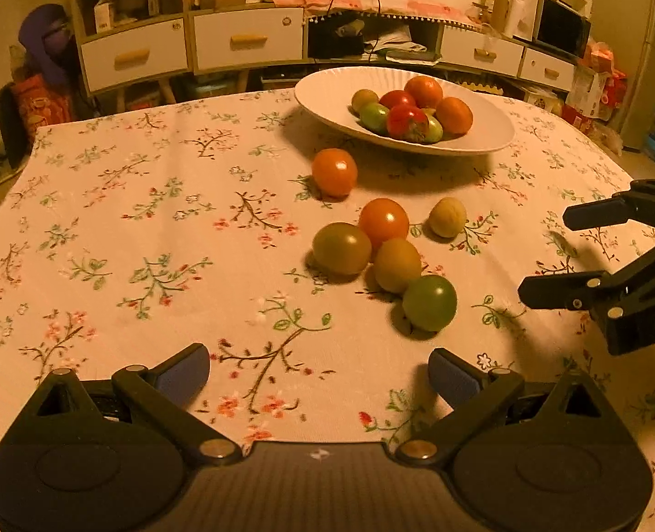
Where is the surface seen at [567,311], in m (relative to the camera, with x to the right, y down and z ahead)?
(0.151, 0.028, 0.175)

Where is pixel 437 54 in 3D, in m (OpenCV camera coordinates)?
(0.424, -0.810, 1.082)

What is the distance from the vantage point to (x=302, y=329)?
16.4cm

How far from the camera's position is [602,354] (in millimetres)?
153

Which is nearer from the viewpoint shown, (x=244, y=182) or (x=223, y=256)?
(x=223, y=256)

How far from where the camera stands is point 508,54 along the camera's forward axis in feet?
3.787

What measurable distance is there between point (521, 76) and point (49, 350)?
5.942 ft

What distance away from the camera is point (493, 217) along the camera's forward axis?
0.231m

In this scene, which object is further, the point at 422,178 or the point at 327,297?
the point at 422,178

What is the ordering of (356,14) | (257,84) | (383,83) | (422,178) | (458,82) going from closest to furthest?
(422,178), (383,83), (356,14), (257,84), (458,82)

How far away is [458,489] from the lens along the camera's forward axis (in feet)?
0.157

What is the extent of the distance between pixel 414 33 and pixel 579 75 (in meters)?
1.015

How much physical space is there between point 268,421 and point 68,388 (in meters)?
0.085

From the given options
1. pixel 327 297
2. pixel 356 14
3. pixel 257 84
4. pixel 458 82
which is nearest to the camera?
pixel 327 297

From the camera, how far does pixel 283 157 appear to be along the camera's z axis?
26.5 cm

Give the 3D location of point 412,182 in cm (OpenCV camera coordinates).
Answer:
(6.6, -6.5, 25.4)

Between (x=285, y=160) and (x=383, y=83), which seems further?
(x=383, y=83)

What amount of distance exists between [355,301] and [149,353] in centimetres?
10.8

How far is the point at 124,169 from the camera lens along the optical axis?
249 mm

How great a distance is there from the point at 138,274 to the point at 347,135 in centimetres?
21.8

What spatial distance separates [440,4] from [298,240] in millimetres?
1442

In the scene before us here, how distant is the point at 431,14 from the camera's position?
0.996 meters

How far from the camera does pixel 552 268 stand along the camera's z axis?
198 millimetres
